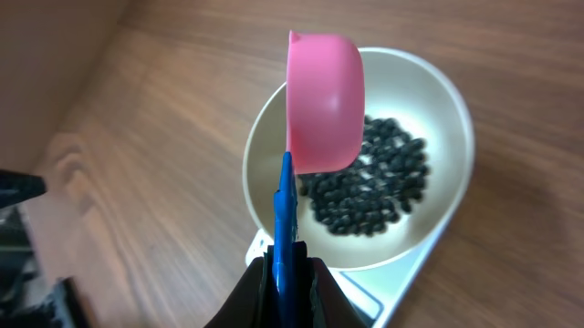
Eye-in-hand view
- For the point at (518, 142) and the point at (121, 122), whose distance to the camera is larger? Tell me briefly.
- The point at (121, 122).
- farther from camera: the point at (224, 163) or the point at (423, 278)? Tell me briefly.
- The point at (224, 163).
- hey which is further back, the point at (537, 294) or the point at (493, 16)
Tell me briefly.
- The point at (493, 16).
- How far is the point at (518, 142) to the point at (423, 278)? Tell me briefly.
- Around 140mm.
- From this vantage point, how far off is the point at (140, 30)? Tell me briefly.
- About 664mm.
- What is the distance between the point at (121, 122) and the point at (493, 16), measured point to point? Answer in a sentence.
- My estimate is 615mm.
